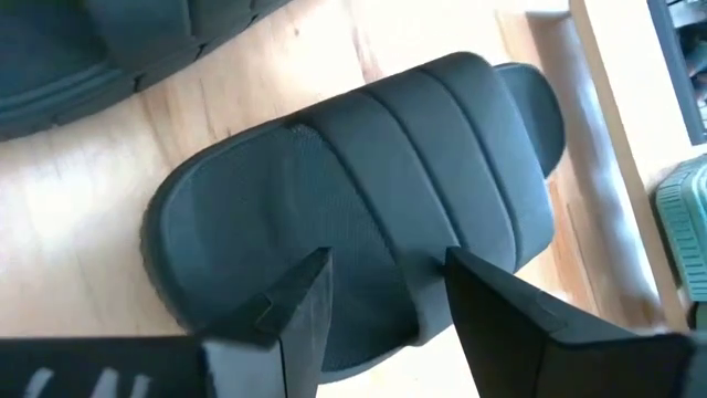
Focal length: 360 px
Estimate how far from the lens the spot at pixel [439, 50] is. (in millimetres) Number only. 222
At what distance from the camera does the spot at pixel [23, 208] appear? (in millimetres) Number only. 94
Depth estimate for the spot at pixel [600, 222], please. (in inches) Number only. 12.9
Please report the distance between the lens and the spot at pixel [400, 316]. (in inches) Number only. 4.5
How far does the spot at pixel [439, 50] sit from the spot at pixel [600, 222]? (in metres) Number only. 0.232
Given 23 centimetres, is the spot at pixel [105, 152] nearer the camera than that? Yes.
